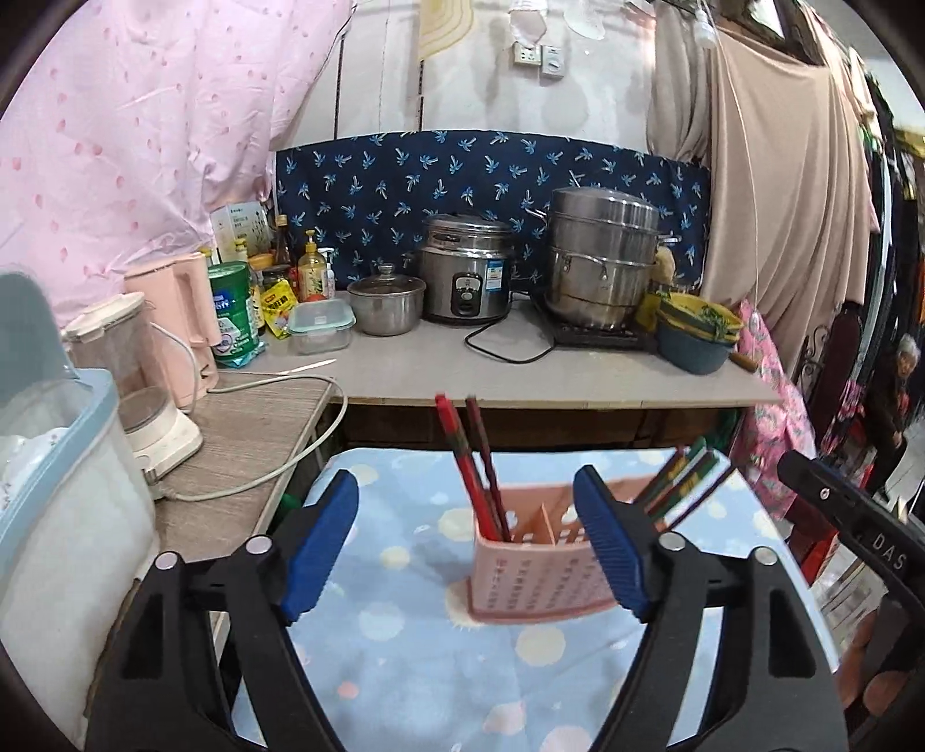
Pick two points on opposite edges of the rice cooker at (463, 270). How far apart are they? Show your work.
True size ≈ 22.7 cm
Edges: (417, 267), (509, 273)
Size in the image = √((509 - 417)² + (273 - 267)²) = 92 px
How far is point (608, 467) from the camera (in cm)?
49.9
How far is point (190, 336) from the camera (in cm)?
45.4
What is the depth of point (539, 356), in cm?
74.0
